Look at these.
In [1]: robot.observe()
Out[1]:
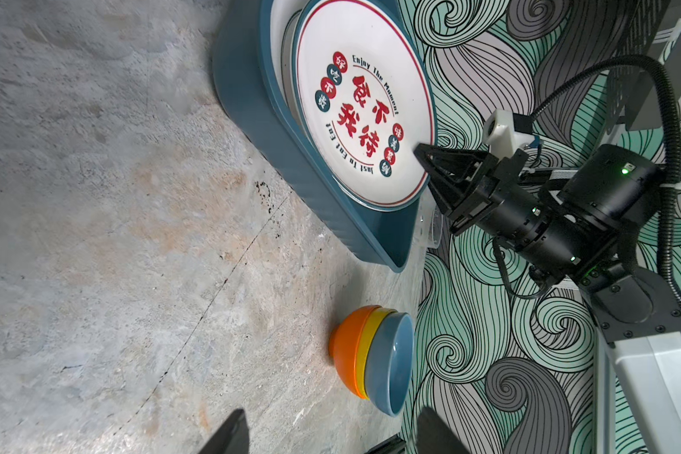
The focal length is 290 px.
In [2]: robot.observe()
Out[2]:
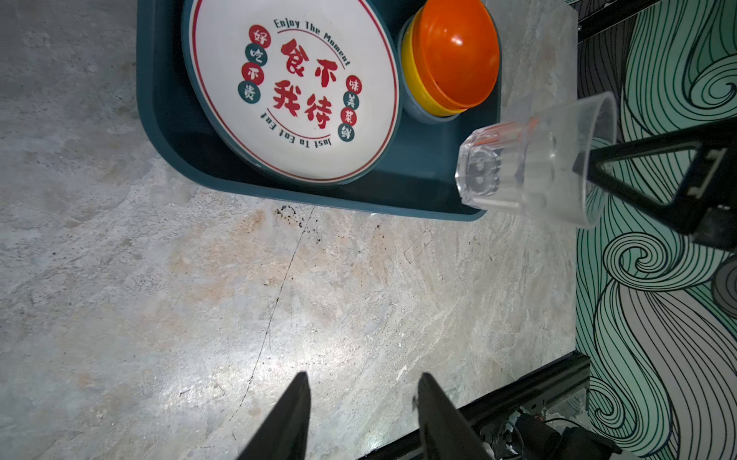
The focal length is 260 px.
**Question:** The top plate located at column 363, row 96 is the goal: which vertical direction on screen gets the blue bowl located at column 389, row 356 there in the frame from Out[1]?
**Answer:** Up.

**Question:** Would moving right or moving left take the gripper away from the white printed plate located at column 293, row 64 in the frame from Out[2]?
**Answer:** Right.

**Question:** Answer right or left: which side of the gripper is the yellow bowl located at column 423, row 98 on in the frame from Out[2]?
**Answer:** Right.

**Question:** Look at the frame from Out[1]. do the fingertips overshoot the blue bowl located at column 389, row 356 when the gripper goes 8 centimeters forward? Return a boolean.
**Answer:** False

